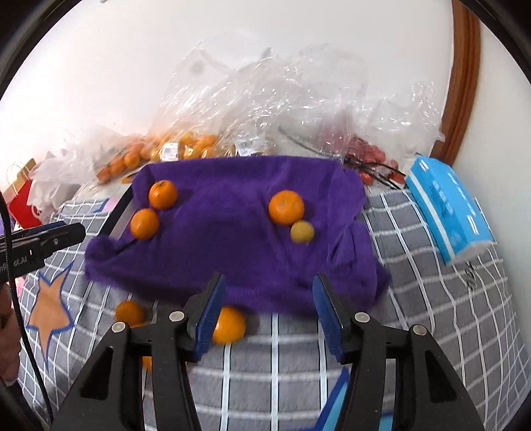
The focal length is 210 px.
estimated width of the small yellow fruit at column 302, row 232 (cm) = 2.7
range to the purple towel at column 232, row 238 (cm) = 23.4
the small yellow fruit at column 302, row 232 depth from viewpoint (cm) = 21.6
